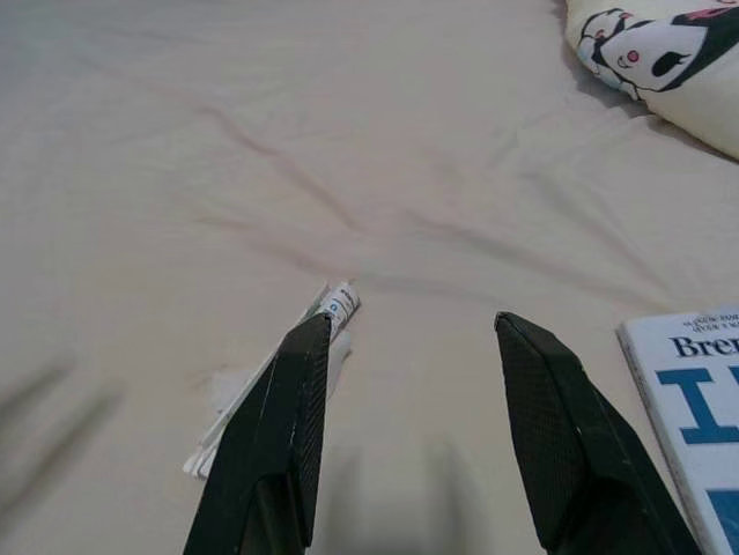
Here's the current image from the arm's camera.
<question>Which one is closer to the lens, point (332, 245) or the wrapper at (340, 304), in this image?</question>
<answer>Of point (332, 245) and the wrapper at (340, 304), the lower depth value goes to the wrapper at (340, 304).</answer>
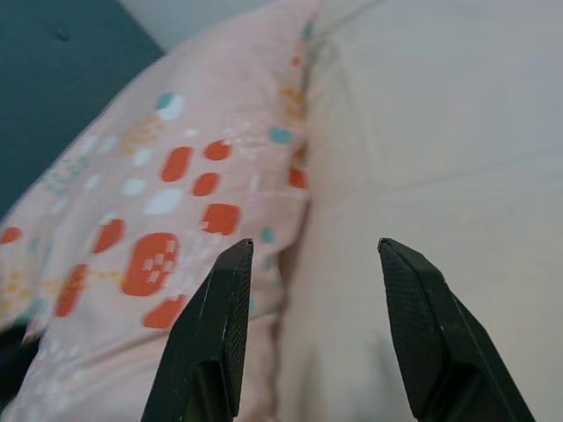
<question>Which one is closer to the lens, point (543, 201) or the pillow at (168, 202), in this image?</question>
<answer>Of point (543, 201) and the pillow at (168, 202), the lower depth value goes to point (543, 201).</answer>
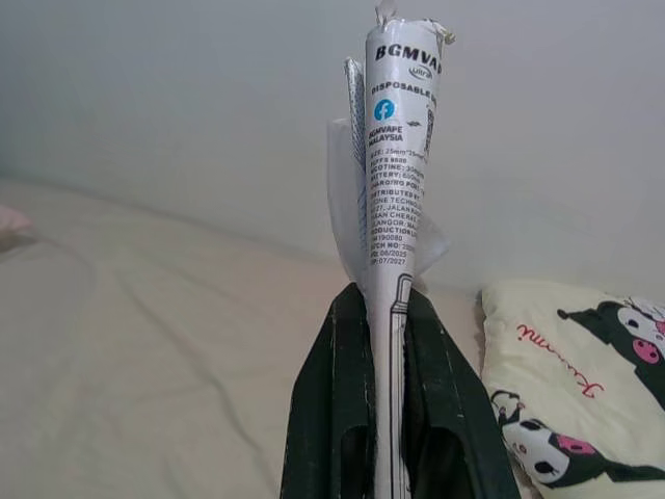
<question>Which one is closer to the lens, point (642, 385) or the flat white printed packet at (401, 136), in this image?</question>
<answer>Of point (642, 385) and the flat white printed packet at (401, 136), the lower depth value goes to the flat white printed packet at (401, 136).</answer>
